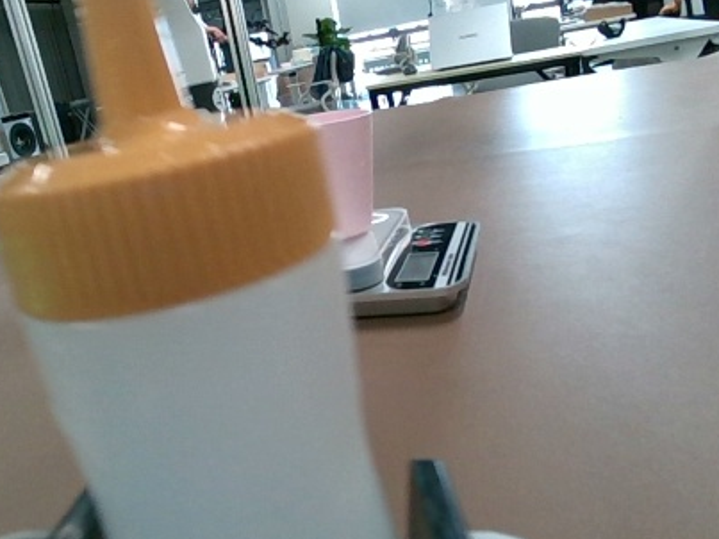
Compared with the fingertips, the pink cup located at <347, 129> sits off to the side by 3.0 centimetres to the right.
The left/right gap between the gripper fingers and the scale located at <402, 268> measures 6.6 centimetres to the right.
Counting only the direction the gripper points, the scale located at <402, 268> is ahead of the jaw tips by 29.2 centimetres.
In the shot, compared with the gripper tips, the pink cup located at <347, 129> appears higher.
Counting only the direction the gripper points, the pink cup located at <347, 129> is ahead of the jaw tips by 30.1 centimetres.
